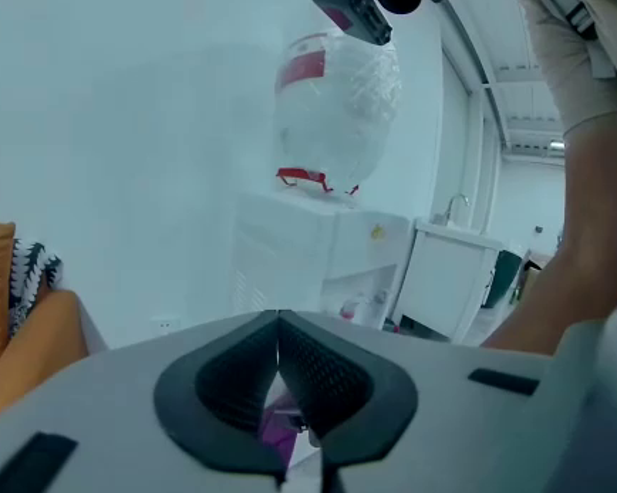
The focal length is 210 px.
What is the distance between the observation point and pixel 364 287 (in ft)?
1.38

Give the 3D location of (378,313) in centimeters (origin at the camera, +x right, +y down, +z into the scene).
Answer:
(15.4, 14.8, 47.1)

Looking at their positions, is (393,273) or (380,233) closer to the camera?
(380,233)

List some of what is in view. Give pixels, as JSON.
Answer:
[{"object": "water dispenser", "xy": [317, 252]}]

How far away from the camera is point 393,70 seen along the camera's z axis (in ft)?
1.15

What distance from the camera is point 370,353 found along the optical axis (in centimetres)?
8.0

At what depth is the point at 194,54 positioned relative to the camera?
0.36 m

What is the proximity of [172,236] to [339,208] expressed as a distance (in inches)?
17.14

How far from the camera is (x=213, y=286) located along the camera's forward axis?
2.005 ft

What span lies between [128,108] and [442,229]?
5.402ft

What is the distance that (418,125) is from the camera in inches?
46.09

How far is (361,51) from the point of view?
1.008 ft

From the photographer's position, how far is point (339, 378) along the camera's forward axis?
7.9 centimetres

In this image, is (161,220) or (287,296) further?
(161,220)

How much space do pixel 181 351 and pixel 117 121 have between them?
56.1cm

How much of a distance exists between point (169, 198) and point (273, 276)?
342 mm

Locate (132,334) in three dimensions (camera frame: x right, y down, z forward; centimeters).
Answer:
(-48.9, 28.0, 49.1)
